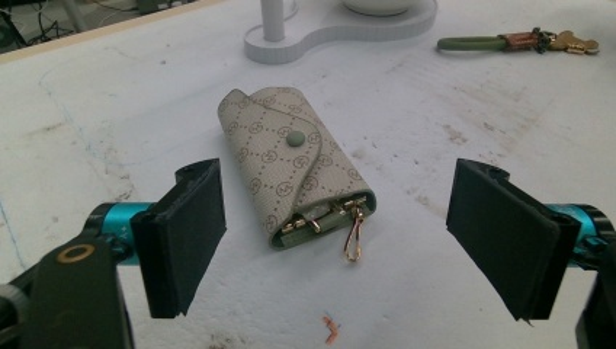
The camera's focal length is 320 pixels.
> Is the spot at (x=311, y=28) nearer to the point the photo was taken from than the spot at (x=372, y=108)?
A: Yes
B: No
B: No
> distance the spot at (x=311, y=28) and the spot at (x=157, y=288)
A: 0.61 m
B: 0.30 m
C: 2.56 m
D: 1.25 m
B: 0.30 m
> How far does the spot at (x=481, y=146) sit from the spot at (x=345, y=329)?
A: 0.51 m
B: 0.16 m
C: 0.29 m
B: 0.16 m
> Distance from camera: which is greater, the spot at (x=243, y=223) or the spot at (x=157, y=288)?
A: the spot at (x=157, y=288)
B: the spot at (x=243, y=223)
B: the spot at (x=243, y=223)
> Quick one: depth of the spot at (x=481, y=146)?
A: 0.22 m
B: 0.15 m
A: 0.22 m
> What is the distance between the camera and the spot at (x=278, y=208)?
A: 0.07 m
B: 0.15 m
B: 0.15 m
> quick q: the spot at (x=345, y=329) under 0.3 m from the cam?
A: Yes
B: No
A: Yes
